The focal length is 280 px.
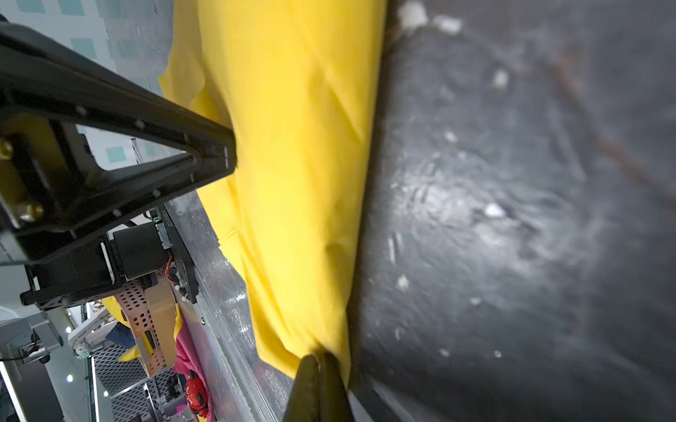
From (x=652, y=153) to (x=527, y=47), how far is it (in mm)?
17

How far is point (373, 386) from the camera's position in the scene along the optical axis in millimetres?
83

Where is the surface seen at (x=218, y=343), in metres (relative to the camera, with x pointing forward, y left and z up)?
(0.292, 0.129, -0.132)

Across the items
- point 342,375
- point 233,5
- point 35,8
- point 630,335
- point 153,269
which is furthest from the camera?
point 35,8

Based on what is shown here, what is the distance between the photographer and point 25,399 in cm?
64.6

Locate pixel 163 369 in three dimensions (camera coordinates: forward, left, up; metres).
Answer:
(0.697, 0.454, -0.384)

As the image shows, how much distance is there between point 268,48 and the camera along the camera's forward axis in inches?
2.42

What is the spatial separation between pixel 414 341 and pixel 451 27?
0.057m

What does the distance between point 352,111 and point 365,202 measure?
0.064 ft

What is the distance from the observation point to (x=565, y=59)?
1.35 inches

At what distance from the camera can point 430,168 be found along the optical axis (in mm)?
51

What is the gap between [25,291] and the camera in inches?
10.23

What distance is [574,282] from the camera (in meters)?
0.039

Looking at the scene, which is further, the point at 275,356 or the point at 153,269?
the point at 153,269

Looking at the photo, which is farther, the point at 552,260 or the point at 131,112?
the point at 131,112

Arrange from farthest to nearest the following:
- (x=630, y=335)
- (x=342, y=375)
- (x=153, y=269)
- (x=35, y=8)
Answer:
(x=35, y=8) > (x=153, y=269) > (x=342, y=375) > (x=630, y=335)

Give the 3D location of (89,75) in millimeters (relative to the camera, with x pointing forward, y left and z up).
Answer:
(87, 82, 41)

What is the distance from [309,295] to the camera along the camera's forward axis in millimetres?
83

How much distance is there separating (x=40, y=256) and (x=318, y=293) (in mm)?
100

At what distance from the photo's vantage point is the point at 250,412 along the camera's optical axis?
25.3 centimetres

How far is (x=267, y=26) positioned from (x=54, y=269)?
37.1cm

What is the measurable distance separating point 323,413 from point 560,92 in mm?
75

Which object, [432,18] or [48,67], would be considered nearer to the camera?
[432,18]
